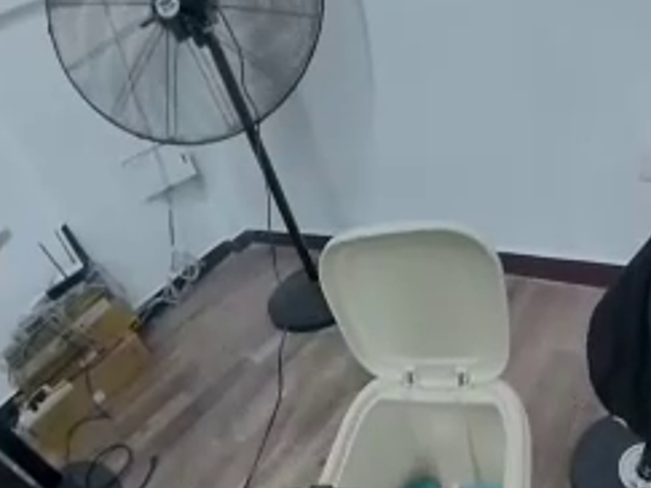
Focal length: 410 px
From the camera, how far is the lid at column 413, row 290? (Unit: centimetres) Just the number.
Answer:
42.9
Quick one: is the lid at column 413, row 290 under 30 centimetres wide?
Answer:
Yes.
